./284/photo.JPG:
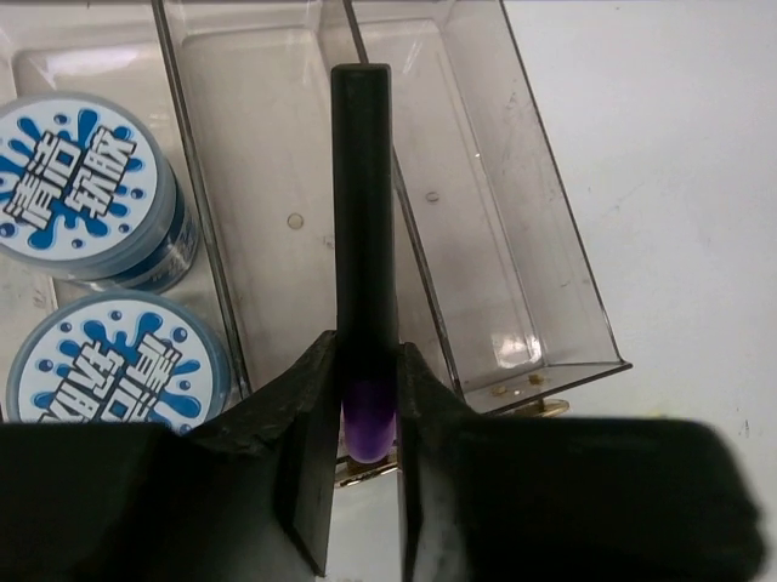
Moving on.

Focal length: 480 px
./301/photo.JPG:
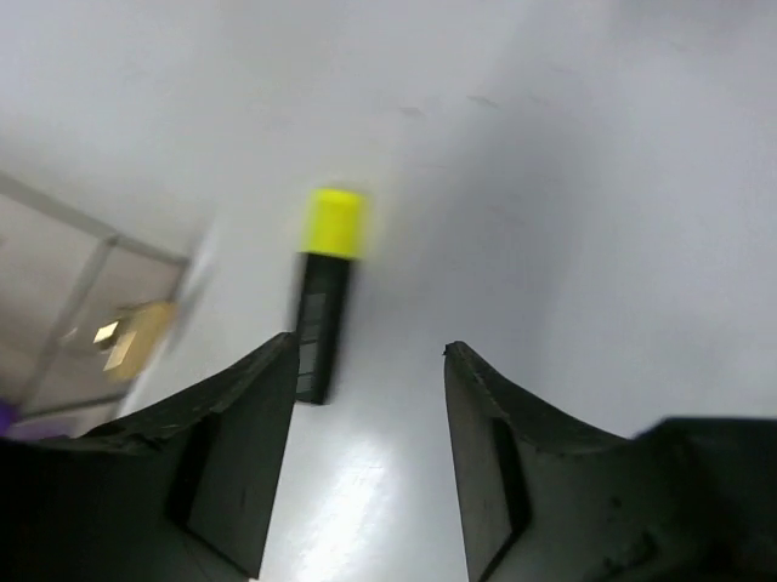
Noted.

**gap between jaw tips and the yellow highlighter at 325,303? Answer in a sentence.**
The fingertips are 85 mm from the yellow highlighter at 325,303.

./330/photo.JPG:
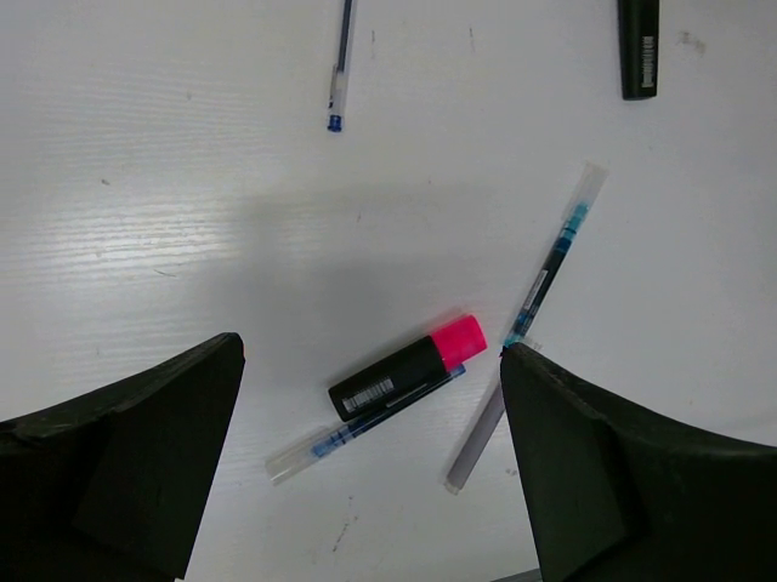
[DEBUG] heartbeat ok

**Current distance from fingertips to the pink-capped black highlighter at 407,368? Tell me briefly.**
153 mm in a straight line.

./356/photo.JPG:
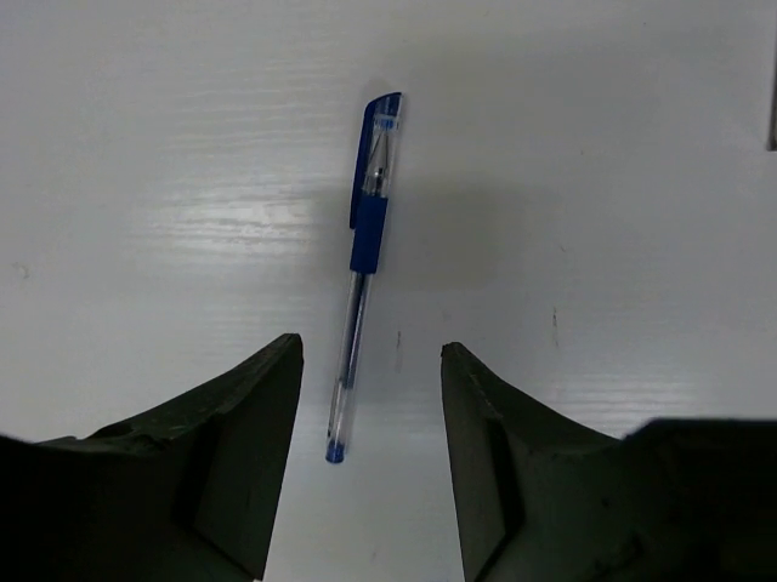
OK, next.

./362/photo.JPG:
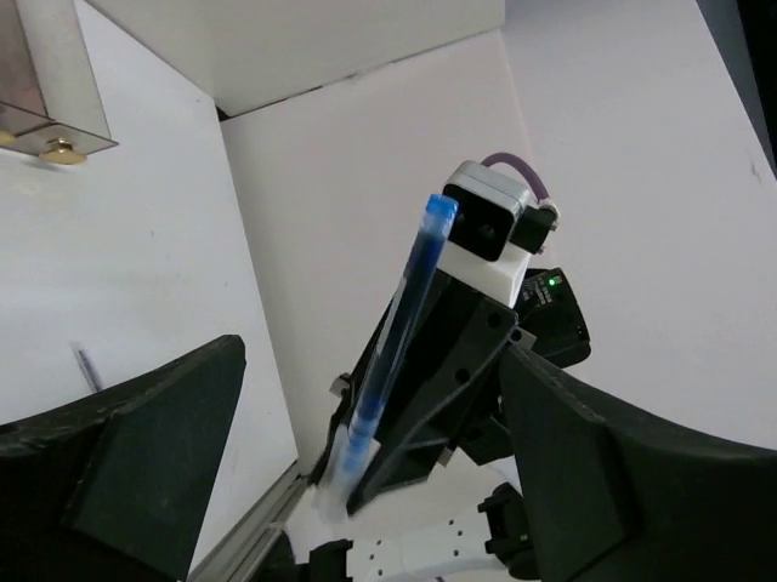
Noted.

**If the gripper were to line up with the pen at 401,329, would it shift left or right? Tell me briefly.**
Hmm, right.

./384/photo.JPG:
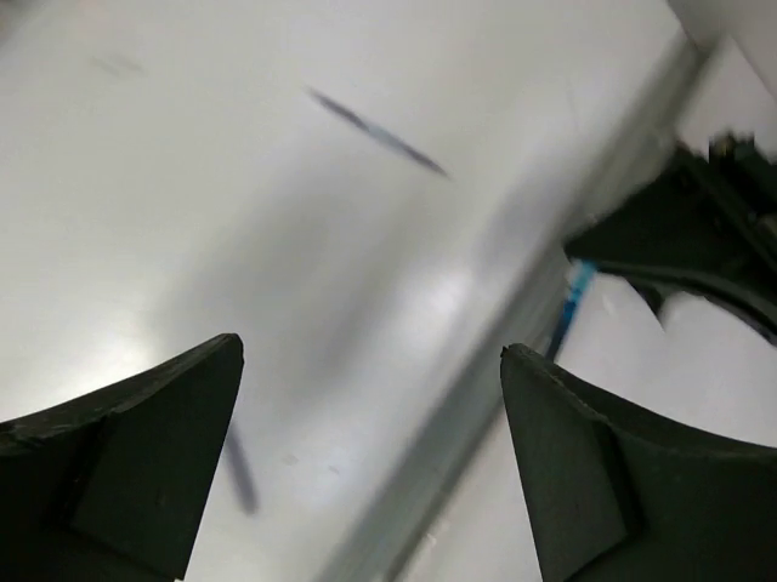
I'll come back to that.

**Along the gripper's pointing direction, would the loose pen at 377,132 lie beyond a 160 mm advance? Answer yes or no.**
Yes.

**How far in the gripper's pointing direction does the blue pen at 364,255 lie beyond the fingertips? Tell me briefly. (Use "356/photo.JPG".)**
Roughly 45 mm.

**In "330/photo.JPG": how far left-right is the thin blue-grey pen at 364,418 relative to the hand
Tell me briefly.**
Something like 9 mm to the left.

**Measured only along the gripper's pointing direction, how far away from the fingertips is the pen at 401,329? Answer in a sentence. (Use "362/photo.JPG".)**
It's 10 mm.

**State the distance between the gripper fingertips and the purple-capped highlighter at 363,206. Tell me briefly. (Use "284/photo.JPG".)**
Approximately 50 mm.

